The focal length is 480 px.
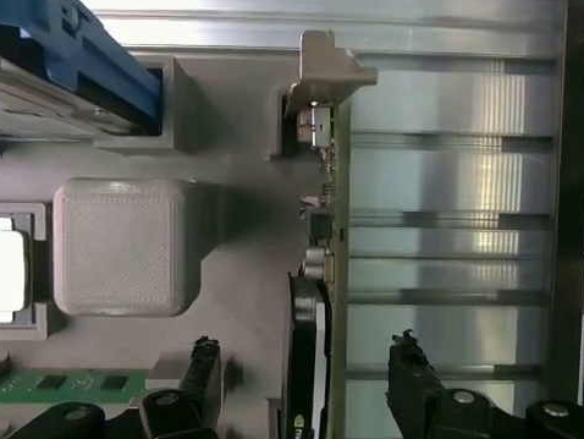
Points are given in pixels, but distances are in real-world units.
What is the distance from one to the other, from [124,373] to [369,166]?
160 mm

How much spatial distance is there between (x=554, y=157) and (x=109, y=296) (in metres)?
0.222

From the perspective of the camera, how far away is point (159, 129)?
7.81 inches

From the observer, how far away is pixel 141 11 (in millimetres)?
235

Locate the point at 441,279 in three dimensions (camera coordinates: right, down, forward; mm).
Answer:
(77, 31, 250)

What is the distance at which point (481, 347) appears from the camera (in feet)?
0.827

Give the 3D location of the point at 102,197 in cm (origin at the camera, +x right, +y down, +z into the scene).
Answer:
(-3.9, -0.4, 9.7)

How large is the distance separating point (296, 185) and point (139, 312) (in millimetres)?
148

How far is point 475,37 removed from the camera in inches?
9.46

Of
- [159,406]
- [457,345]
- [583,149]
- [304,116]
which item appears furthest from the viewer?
[457,345]

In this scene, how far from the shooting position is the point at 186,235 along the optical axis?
0.330 ft

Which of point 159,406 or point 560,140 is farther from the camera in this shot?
point 560,140

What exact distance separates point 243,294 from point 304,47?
0.152m

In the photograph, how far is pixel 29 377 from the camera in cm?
23.1

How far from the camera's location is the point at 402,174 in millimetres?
245

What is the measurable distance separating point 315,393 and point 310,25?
0.565 feet

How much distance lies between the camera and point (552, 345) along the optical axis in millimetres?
238

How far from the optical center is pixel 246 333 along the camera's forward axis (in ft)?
0.800

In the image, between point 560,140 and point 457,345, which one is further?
point 457,345

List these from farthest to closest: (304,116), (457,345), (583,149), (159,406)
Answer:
1. (457,345)
2. (583,149)
3. (304,116)
4. (159,406)

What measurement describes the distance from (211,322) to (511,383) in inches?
6.25

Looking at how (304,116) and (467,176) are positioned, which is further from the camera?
(467,176)

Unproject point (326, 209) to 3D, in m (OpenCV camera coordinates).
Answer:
(0.012, -0.004, 0.171)
